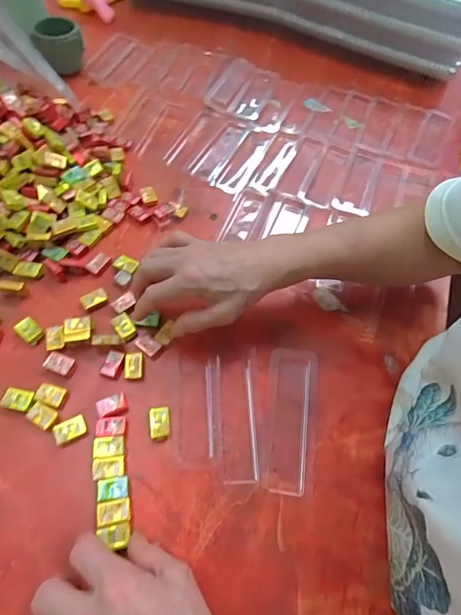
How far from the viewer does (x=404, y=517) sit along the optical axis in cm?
27.6

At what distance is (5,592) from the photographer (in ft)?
0.934

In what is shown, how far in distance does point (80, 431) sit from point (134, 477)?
63mm

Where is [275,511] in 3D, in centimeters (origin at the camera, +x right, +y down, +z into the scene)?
(3.7, 17.0, 31.6)

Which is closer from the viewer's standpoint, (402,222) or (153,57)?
(402,222)

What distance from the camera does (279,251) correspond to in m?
0.350

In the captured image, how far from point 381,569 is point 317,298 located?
254mm

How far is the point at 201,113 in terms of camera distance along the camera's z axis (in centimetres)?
57.1

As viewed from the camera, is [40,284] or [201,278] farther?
[40,284]

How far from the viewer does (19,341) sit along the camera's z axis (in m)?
0.384

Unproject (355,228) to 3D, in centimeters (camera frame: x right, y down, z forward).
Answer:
(12.2, -7.7, 37.1)

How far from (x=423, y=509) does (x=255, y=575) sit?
5.50 inches

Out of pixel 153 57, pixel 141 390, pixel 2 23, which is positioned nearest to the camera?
pixel 141 390

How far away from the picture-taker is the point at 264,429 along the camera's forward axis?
35.1 cm

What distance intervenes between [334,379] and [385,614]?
185mm

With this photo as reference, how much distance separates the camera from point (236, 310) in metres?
0.339

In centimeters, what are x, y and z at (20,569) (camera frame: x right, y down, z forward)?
(-16.2, 20.2, 29.4)

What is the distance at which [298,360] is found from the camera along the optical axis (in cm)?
37.9

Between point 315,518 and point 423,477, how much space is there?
0.322 feet

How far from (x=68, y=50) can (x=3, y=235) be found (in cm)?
35.4

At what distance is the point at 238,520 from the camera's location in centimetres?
31.3

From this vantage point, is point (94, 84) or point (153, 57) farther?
point (153, 57)

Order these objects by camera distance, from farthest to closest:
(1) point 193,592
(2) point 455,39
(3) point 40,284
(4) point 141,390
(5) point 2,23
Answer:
1. (2) point 455,39
2. (5) point 2,23
3. (3) point 40,284
4. (4) point 141,390
5. (1) point 193,592
